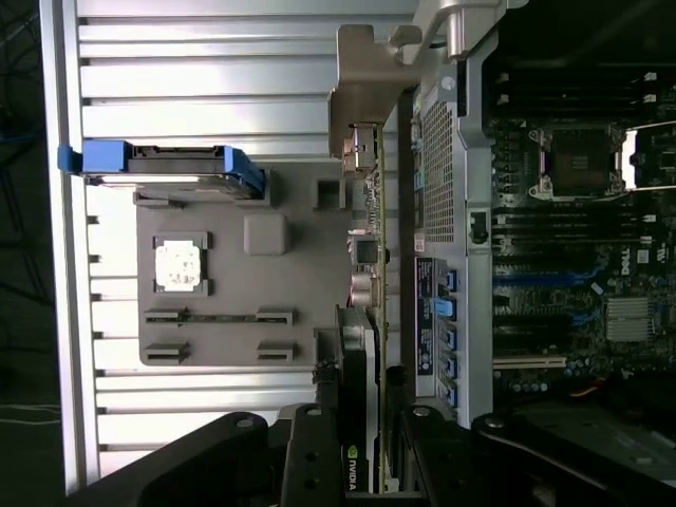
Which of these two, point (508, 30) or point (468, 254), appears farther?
point (508, 30)

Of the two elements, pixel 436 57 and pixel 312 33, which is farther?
pixel 312 33

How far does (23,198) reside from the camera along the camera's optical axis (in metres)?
1.369

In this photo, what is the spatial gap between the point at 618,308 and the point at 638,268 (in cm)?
4.6

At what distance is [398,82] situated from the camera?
0.390ft

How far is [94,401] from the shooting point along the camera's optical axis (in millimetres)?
430

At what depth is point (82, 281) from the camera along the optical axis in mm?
423

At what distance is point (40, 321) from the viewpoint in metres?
1.379

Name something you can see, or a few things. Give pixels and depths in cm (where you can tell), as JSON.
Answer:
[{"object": "holder", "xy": [286, 316], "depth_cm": 40.0}, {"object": "open computer case", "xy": [444, 189], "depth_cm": 30.8}, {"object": "gpu", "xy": [373, 238]}]

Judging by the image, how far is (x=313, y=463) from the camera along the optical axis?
0.082 metres

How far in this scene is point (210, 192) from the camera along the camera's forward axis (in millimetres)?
333

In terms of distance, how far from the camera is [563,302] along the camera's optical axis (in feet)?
1.367

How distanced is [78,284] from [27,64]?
1.358 m

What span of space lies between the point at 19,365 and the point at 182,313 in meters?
1.369

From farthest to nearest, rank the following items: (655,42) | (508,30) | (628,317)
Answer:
1. (628,317)
2. (655,42)
3. (508,30)

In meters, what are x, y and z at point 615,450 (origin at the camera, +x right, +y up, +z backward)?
(0.218, -0.150, -0.321)

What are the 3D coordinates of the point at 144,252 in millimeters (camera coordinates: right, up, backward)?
(-194, 6, -417)

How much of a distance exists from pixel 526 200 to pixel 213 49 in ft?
1.142
